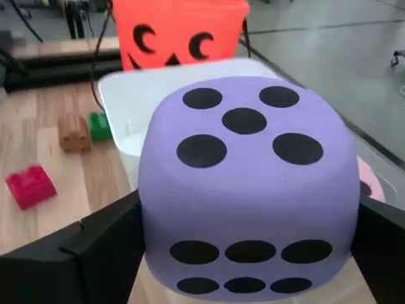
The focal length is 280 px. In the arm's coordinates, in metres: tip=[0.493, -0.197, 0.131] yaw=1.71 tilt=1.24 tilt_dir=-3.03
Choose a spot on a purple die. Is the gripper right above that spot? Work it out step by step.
Purple die: at (246, 182)
Where the gripper would land: (248, 199)
Offset right in the picture ≈ -0.005 m
Offset up in the picture ≈ -0.016 m (measured parallel to the ground, though from here the point appears above the landing spot)
Picture right, in the arm's axes = (cos(yaw), sin(yaw)) = (cos(1.71), sin(1.71)) = (-0.139, 0.990)
Picture up, in the arm's axes = (-sin(yaw), cos(yaw)) = (-0.990, -0.139)
Move = offset right × picture right + offset up × picture up = -0.005 × (-0.139, 0.990) + (-0.016) × (-0.990, -0.139) = (0.017, -0.003) m
New position = tip + move = (0.493, -0.197) + (0.017, -0.003) = (0.510, -0.200) m
Length of the move = √(0.017² + (-0.003)²) = 0.017 m
Lined up (within 0.02 m)? 0.017 < 0.02, so yes
